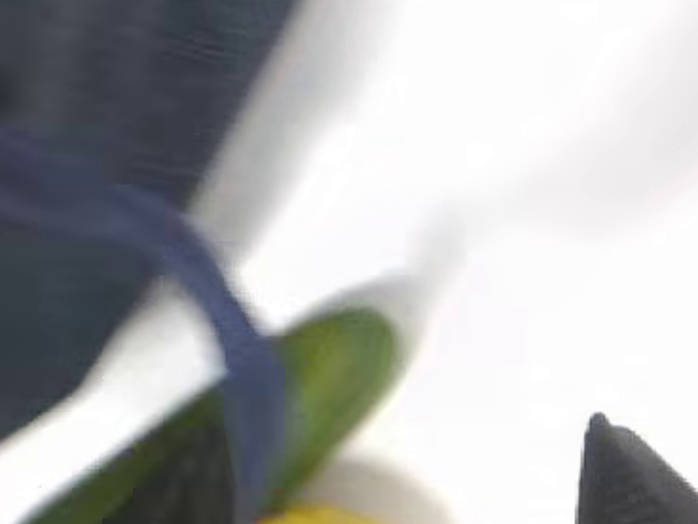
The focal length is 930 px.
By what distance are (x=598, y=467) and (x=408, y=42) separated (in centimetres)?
21.9

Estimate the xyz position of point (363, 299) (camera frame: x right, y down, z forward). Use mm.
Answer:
(5, 12, 304)

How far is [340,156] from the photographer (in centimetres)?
30.6

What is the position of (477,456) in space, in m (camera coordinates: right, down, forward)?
(0.041, 0.063, 0.297)

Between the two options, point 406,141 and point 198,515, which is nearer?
point 198,515

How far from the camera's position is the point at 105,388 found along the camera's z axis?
1.046ft

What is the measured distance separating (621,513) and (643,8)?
0.229 m

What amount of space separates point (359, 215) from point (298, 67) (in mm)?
52

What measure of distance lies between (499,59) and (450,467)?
132mm

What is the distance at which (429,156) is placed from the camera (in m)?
0.301

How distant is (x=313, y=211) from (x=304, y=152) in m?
0.020

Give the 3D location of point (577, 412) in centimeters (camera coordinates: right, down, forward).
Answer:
(7.3, 4.8, 29.1)

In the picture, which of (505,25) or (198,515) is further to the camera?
(505,25)

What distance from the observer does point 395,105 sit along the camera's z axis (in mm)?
303

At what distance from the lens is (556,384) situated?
29.3 centimetres

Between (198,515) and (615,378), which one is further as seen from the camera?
(615,378)

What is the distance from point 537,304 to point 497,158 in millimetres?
49

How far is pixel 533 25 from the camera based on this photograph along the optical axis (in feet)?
0.971

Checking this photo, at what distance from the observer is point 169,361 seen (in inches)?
12.43

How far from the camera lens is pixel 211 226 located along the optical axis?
313 mm

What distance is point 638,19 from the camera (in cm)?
29.0
